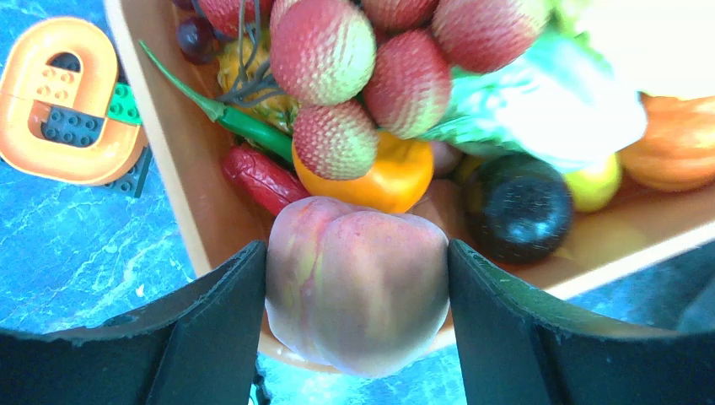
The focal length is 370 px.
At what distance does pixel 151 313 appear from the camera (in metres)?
0.08

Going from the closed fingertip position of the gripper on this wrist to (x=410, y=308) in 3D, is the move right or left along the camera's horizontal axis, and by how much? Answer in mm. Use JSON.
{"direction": "right", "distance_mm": 18}

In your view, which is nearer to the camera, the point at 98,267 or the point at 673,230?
the point at 673,230

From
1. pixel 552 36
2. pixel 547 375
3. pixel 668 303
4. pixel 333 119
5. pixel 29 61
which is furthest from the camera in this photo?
pixel 668 303

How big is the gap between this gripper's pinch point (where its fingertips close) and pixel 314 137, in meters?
0.05

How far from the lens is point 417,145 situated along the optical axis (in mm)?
201

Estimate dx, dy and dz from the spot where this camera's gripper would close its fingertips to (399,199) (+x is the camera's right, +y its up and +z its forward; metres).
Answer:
(0.021, 0.021, 0.048)

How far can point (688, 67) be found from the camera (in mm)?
151

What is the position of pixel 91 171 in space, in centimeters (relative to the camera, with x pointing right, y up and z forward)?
(-23.8, 2.8, 31.6)

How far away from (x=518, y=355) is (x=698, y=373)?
39 millimetres

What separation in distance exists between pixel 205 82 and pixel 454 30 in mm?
170

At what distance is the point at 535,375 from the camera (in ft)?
0.23

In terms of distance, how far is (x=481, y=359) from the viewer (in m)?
0.10

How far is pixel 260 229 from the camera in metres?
0.25

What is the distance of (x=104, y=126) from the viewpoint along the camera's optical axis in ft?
1.04

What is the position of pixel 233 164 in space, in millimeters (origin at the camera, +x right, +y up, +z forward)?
(-83, 25, 233)

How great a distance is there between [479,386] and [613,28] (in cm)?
15.5

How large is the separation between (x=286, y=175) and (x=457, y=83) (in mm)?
119

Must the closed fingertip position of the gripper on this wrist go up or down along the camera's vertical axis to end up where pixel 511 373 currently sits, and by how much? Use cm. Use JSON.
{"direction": "down", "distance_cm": 1.9}

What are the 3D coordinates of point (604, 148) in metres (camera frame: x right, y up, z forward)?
(0.136, 0.031, 0.204)

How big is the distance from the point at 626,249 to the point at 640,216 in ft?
0.17

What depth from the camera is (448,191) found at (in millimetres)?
231

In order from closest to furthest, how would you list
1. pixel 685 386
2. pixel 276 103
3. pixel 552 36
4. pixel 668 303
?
pixel 685 386 < pixel 552 36 < pixel 276 103 < pixel 668 303

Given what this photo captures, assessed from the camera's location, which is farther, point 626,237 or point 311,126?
point 626,237

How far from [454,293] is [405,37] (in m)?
0.10

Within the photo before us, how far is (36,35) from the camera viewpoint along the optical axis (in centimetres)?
31.8

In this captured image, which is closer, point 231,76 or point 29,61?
point 231,76
